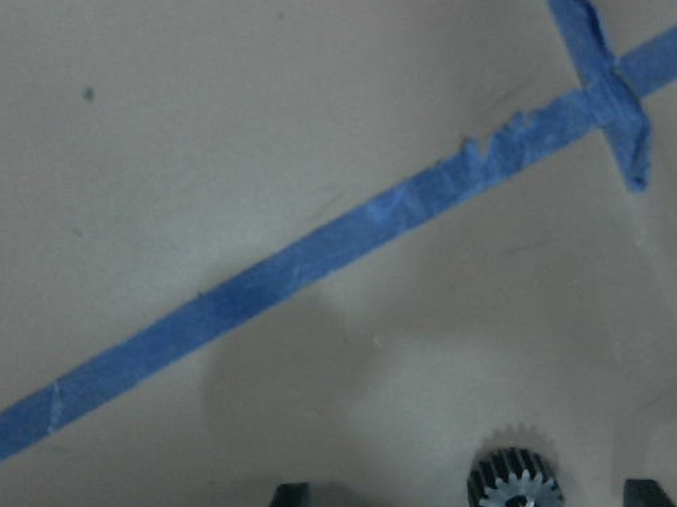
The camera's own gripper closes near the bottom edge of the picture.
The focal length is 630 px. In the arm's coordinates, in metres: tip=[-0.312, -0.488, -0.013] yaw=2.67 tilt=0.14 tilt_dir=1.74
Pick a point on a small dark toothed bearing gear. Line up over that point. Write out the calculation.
Small dark toothed bearing gear: pixel (515, 498)
Going straight down, the gripper lands at: (464, 505)
Gap right in the picture ≈ 0.011 m
Gap up in the picture ≈ 0.007 m
Picture right, in the arm's axes = (cos(yaw), sin(yaw)) = (cos(2.67), sin(2.67)) = (-0.891, 0.454)
Picture up, in the arm's axes = (-sin(yaw), cos(yaw)) = (-0.454, -0.891)
Move = gap right * picture right + gap up * picture up = 0.011 * (-0.891, 0.454) + 0.007 * (-0.454, -0.891) = (-0.013, -0.001) m
Target = tip + move = (-0.312, -0.488) + (-0.013, -0.001) = (-0.325, -0.489) m
Distance to move = sqrt((-0.013)^2 + (-0.001)^2) = 0.013 m
Lined up before moving (within 0.02 m)? 0.013 < 0.02, so yes
